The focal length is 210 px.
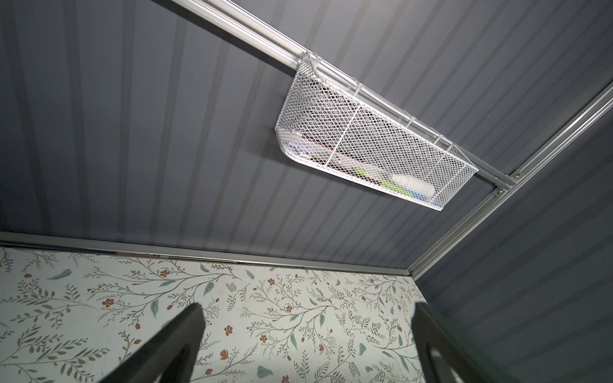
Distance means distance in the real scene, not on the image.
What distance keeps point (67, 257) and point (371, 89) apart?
633 millimetres

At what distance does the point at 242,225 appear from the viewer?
1.767ft

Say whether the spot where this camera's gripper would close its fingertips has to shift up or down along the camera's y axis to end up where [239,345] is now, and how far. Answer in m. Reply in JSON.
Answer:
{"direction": "down", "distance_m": 0.231}

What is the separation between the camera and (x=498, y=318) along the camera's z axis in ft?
2.157

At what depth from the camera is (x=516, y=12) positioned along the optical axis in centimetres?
38.2

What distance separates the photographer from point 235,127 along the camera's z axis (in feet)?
1.270

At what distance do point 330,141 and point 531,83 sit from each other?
20.83 inches

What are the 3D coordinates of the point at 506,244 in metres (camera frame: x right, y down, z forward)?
(0.635, 0.158, 0.676)

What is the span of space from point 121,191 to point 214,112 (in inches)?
9.32

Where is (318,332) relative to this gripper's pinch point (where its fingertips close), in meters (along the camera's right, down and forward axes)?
(0.029, 0.265, 0.416)

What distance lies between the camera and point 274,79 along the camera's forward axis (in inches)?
14.00

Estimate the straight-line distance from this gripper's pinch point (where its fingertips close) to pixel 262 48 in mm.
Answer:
325

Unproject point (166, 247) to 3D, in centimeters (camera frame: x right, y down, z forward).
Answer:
(-32.4, 12.3, 49.9)

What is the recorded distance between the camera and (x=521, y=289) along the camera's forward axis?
62.8 centimetres

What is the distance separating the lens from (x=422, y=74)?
16.15 inches

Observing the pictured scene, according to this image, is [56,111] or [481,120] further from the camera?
[481,120]

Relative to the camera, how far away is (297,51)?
32.1cm

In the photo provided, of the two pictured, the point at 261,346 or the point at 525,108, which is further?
the point at 525,108

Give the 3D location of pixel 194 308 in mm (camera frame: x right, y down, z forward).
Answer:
(-46, 46, 89)

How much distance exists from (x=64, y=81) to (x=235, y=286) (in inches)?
17.31

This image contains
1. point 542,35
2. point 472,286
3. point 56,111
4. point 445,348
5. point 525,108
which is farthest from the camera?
point 472,286

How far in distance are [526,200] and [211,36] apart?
0.914 meters

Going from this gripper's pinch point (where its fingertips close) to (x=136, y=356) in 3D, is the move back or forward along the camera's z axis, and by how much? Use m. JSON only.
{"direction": "back", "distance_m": 0.030}

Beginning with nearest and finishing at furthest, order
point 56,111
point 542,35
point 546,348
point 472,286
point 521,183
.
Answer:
1. point 56,111
2. point 542,35
3. point 546,348
4. point 521,183
5. point 472,286

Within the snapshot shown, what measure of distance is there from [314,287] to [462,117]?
0.545 metres

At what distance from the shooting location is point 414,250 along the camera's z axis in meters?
0.836

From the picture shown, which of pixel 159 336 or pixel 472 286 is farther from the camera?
pixel 472 286
